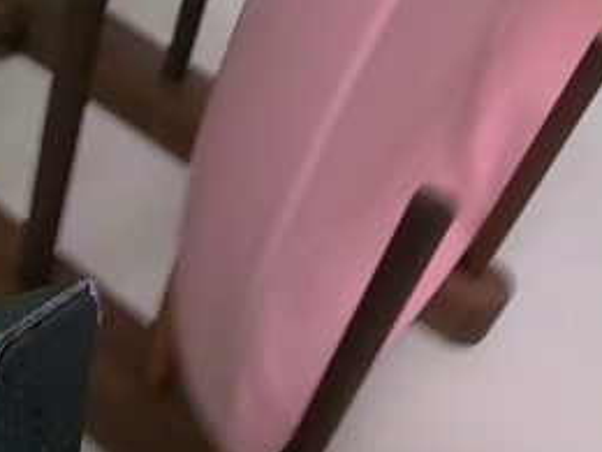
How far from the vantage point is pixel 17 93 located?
0.29 m

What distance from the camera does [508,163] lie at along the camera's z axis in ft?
0.78

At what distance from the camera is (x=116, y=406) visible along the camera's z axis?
0.20m

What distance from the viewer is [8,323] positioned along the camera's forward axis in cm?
8.1

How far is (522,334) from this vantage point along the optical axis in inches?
10.56

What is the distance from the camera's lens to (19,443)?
76 millimetres

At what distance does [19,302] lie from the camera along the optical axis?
0.09 m

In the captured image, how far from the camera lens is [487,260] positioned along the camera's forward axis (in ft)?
0.84

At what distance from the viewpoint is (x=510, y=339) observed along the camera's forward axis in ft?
0.87
